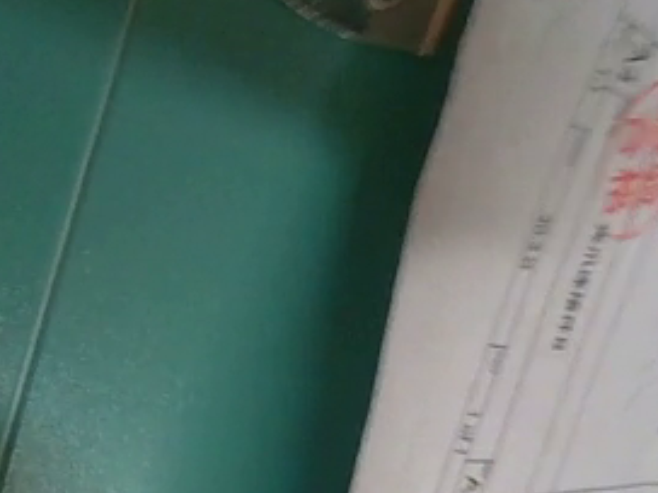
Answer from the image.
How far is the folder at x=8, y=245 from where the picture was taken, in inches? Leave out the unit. 3.5
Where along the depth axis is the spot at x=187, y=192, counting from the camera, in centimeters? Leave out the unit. 9.9
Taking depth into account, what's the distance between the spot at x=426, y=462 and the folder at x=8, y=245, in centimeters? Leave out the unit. 6.7
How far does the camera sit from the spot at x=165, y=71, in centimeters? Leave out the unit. 9.3
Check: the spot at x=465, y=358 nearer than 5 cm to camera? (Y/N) N
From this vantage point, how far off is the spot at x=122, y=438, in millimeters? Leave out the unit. 104
